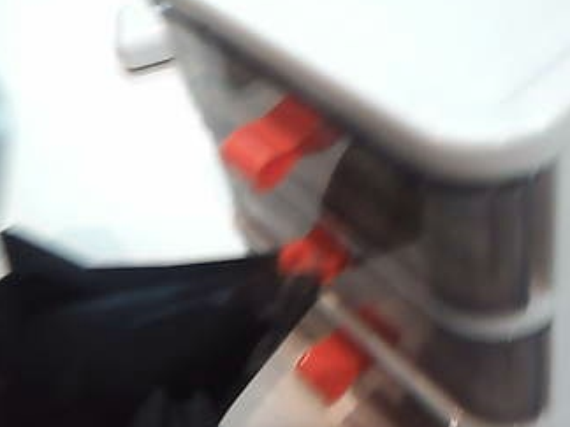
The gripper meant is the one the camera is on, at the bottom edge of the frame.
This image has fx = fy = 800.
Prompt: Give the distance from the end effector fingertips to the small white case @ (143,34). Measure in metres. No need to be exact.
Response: 0.38 metres

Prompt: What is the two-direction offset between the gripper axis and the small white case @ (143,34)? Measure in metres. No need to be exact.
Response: left 0.06 metres and down 0.12 metres

